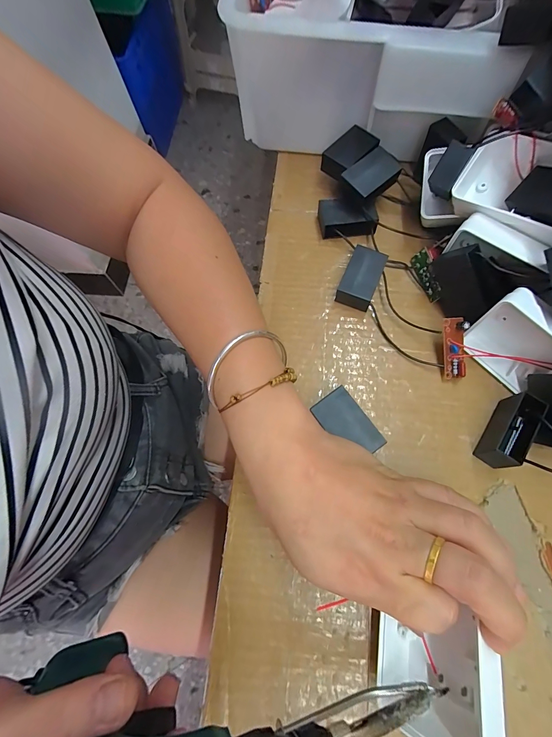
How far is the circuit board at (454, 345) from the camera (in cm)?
23.6
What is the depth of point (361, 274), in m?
0.255
